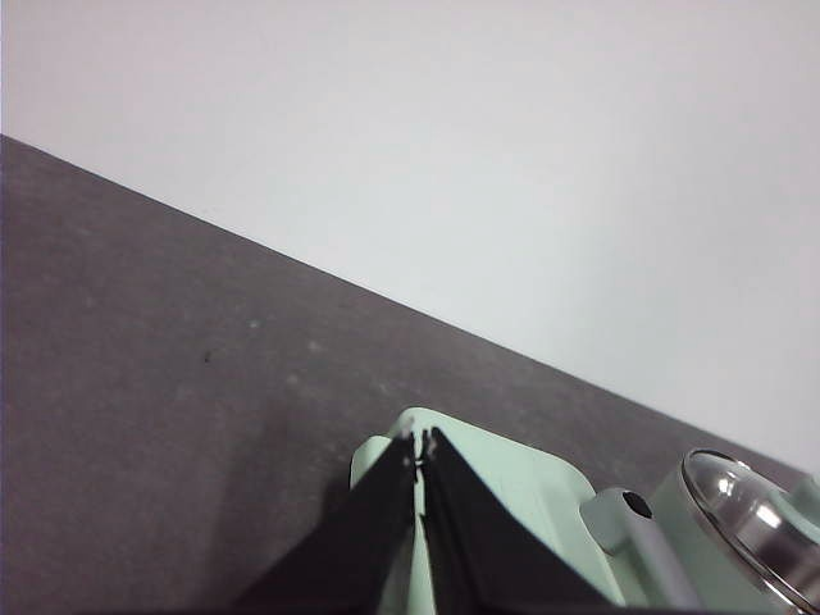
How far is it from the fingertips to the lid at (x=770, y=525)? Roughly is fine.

0.37 m

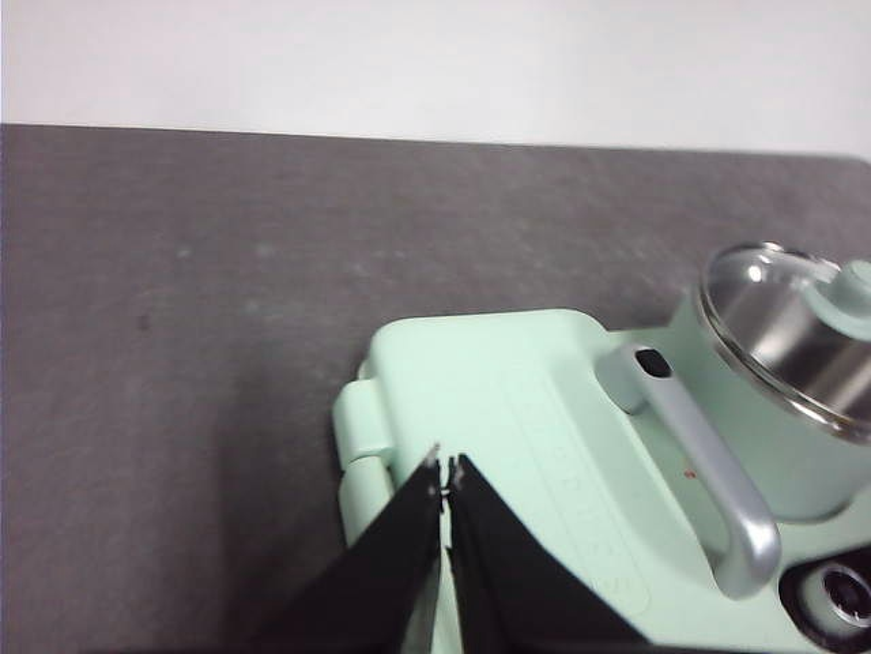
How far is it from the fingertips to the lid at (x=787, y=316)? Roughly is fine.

0.34 m

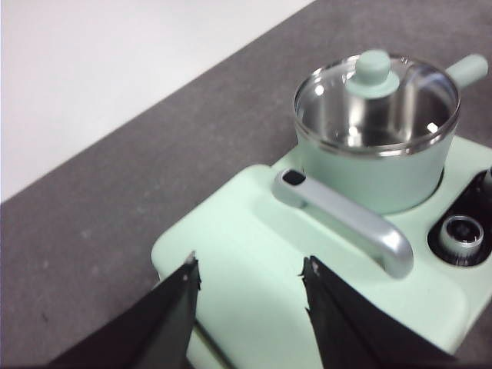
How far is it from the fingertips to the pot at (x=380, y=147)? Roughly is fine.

0.21 m

